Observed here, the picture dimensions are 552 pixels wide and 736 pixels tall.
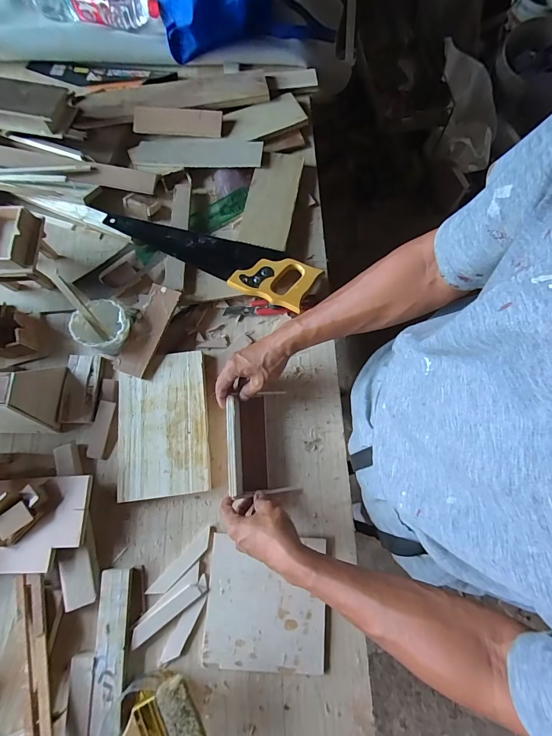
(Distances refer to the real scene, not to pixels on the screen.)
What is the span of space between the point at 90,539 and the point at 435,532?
507 mm

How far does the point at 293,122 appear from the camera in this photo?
743 millimetres

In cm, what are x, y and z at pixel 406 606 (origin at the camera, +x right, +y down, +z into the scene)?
(12.6, 22.8, 32.9)

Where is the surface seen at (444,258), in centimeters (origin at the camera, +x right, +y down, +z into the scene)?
(17.0, -11.0, 33.9)

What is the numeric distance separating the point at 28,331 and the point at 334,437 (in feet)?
1.864

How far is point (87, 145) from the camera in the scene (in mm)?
764

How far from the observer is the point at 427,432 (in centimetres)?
30.7

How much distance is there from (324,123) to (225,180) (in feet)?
4.438

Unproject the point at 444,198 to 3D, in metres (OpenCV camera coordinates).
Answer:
(0.801, -0.805, 1.597)

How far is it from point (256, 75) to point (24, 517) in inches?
37.62

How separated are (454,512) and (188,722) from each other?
443 millimetres

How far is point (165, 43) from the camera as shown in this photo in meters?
0.812

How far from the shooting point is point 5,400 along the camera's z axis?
0.550m

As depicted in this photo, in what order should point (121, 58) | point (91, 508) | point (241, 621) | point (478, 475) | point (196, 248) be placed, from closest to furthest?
1. point (478, 475)
2. point (241, 621)
3. point (91, 508)
4. point (196, 248)
5. point (121, 58)

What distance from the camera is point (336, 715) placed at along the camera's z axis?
48.4cm

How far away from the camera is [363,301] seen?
42.3 cm

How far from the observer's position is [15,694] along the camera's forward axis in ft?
1.655

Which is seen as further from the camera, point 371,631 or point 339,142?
point 339,142

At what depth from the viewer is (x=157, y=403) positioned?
1.955 feet

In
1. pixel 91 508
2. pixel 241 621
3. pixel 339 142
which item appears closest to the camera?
pixel 241 621

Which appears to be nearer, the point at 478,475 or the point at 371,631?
the point at 478,475

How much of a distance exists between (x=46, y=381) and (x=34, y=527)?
22.5cm

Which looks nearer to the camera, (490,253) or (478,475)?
(478,475)
